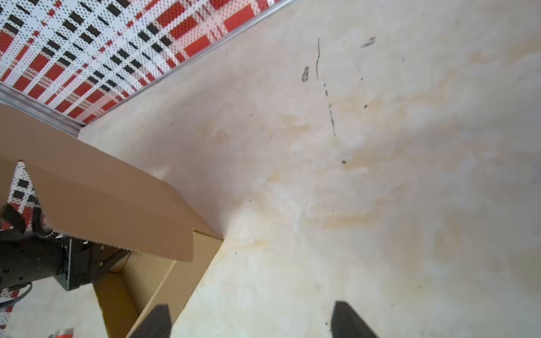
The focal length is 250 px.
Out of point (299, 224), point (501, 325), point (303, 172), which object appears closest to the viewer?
point (501, 325)

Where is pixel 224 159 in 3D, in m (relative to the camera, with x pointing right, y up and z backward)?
(-0.065, 0.013, -0.352)

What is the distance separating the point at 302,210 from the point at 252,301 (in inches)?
3.93

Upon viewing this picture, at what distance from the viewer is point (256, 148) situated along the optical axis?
32.9 cm

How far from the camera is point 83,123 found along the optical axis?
0.780 meters

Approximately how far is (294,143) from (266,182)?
54mm

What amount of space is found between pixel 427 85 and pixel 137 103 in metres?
0.565

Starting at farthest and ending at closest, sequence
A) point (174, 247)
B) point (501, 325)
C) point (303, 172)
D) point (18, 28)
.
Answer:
1. point (18, 28)
2. point (303, 172)
3. point (174, 247)
4. point (501, 325)

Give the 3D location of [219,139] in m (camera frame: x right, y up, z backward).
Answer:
(-0.077, 0.041, -0.373)

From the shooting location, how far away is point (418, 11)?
28.4cm

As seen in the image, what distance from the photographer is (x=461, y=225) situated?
0.196 meters

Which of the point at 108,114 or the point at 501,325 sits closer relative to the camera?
the point at 501,325

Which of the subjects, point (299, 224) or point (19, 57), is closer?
point (299, 224)

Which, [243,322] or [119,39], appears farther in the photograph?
[119,39]

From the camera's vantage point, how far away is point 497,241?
0.603 feet

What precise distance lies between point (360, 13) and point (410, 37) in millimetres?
78

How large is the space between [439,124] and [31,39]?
769 mm

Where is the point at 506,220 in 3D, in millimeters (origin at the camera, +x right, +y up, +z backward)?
(158, -33, -186)

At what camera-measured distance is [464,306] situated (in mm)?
179

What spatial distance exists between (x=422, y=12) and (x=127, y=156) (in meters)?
0.523

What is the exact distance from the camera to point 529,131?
199 mm

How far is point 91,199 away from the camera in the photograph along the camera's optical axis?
17.4 cm

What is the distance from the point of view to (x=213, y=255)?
295mm
